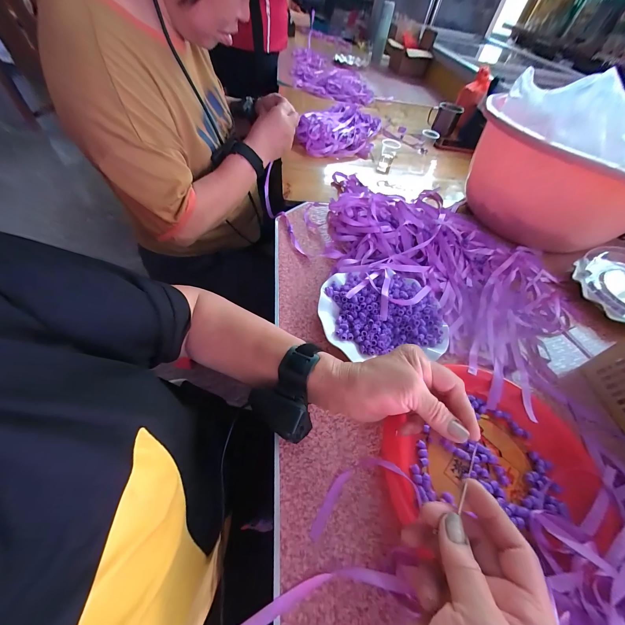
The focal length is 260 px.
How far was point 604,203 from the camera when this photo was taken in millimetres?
436

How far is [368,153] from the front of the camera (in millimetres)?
750

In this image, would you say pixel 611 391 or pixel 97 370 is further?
pixel 611 391

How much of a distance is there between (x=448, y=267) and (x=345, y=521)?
0.40 meters

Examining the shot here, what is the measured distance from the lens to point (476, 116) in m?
0.96

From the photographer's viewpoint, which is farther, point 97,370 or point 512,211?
point 512,211

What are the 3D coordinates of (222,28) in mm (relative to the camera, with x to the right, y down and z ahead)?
(-140, -439, 406)

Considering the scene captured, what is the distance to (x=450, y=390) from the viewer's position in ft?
0.80

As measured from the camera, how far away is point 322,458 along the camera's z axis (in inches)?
11.07

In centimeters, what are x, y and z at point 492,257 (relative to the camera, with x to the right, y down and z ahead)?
(32.4, -9.9, 47.2)

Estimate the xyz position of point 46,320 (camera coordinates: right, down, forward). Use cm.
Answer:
(-18.3, 0.6, 18.1)

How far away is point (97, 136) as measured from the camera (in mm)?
359

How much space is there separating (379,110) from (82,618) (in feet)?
4.53

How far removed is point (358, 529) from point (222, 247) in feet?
1.92

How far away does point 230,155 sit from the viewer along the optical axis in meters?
0.48

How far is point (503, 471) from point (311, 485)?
8.33 inches

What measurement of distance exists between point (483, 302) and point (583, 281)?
236 millimetres

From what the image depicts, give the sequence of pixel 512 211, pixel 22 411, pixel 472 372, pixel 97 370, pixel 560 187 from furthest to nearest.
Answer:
pixel 512 211 → pixel 560 187 → pixel 472 372 → pixel 97 370 → pixel 22 411

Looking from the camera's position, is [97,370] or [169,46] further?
[169,46]

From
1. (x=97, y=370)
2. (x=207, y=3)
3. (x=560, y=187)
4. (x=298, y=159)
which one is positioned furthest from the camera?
(x=298, y=159)

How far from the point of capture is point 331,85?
1.09 metres

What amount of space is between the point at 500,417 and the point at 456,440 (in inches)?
5.89

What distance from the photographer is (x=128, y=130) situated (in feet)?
1.18
